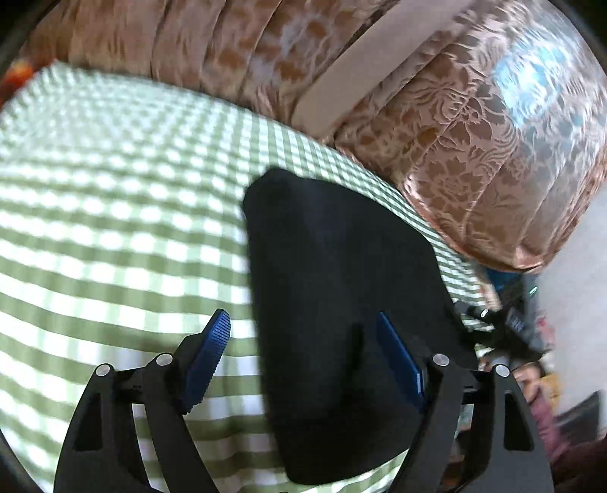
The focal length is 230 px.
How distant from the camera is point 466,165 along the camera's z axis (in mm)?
426

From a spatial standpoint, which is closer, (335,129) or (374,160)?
(335,129)

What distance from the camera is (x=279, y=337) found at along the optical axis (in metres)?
0.14

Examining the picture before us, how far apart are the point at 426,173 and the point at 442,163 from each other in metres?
0.05

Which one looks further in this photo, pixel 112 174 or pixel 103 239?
pixel 112 174

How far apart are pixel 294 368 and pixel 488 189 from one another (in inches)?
25.34

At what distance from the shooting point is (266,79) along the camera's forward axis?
0.32 metres

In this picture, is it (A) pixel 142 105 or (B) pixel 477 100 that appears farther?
(B) pixel 477 100

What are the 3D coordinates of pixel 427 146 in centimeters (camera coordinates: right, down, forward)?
(26.7, -23.3, 41.9)

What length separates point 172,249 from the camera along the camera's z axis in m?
0.16

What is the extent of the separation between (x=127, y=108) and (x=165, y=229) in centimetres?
22.1

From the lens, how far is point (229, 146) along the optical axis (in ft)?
0.89

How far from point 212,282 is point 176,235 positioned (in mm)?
48

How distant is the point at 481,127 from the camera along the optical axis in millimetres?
350

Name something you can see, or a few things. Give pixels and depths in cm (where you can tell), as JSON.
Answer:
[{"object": "folded black pants", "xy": [342, 303]}, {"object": "green checked cloth", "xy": [114, 190], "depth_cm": 14.7}]

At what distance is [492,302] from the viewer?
606 millimetres

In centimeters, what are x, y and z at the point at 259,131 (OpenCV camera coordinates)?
(-7.1, -19.4, 33.1)

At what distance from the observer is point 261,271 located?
164 millimetres
